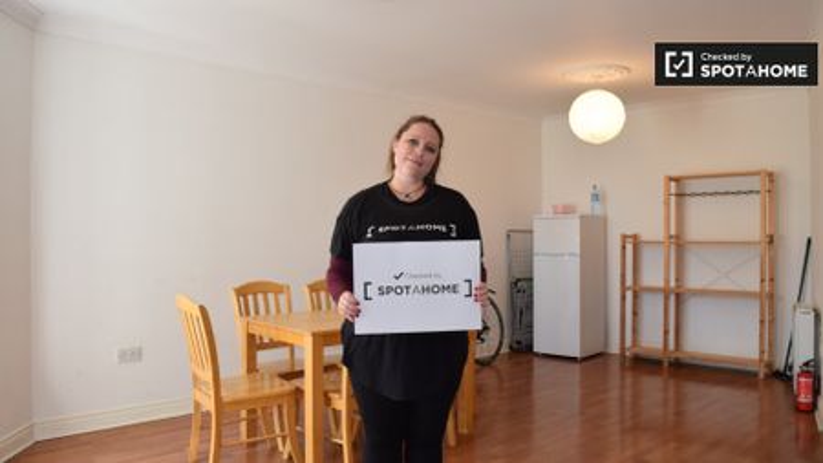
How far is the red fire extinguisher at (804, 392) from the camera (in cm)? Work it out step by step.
Opposite edges: (805, 366), (805, 412)
Physical span ≈ 28.6 cm
Span in pixels = 412 - 366 = 46 px
Focal length ≈ 620 px
Distance = focal length · physical span / span in pixels = 620 · 28.6 / 46 = 385.5 cm
